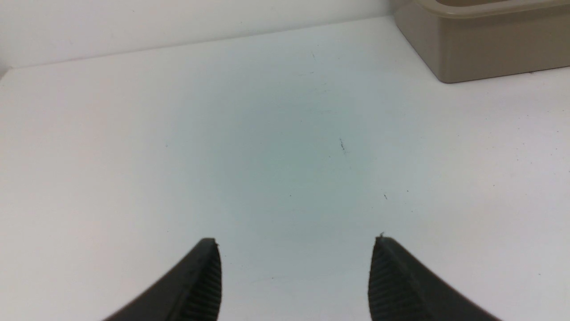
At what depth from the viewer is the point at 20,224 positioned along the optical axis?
1.097 ft

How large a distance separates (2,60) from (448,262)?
597 mm

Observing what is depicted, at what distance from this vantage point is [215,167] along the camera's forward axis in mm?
364

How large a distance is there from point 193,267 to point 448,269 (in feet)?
0.73

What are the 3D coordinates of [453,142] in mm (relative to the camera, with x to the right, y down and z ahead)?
(148, -20, 360)

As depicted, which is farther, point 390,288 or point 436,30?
point 436,30

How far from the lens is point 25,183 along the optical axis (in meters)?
0.37

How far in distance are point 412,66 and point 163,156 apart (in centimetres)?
29.1

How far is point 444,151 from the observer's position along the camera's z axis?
35.3cm

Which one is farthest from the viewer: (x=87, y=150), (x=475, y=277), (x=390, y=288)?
(x=87, y=150)

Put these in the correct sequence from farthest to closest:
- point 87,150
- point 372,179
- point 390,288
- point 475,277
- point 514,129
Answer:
point 87,150
point 514,129
point 372,179
point 475,277
point 390,288

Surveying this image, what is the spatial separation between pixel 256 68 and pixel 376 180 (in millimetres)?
230

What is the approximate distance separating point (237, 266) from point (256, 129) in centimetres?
15.7

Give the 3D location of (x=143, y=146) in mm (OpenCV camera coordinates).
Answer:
(-141, -18, 396)

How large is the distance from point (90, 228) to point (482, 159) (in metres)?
0.33

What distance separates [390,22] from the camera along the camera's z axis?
0.55 meters

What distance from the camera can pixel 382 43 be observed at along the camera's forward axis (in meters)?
0.51

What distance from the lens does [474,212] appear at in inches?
11.91

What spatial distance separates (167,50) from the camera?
21.36 inches

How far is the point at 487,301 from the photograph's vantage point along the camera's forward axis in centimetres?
25.2

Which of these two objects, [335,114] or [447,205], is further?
[335,114]

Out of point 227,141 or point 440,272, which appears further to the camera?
point 227,141

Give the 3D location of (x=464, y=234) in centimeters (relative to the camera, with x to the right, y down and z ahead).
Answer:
(12.7, 4.9, 29.0)
